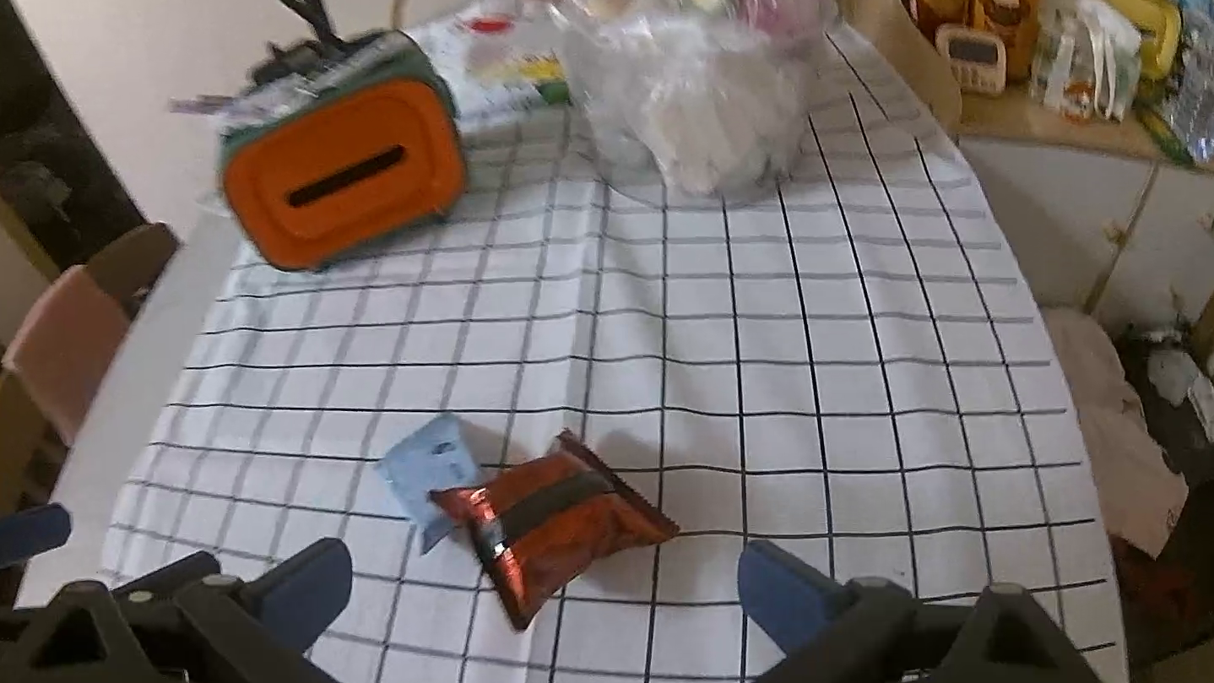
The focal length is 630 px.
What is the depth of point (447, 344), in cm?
43.7
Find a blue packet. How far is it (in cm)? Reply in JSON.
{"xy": [431, 458], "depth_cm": 36.8}
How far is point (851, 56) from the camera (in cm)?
58.2
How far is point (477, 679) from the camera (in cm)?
30.0
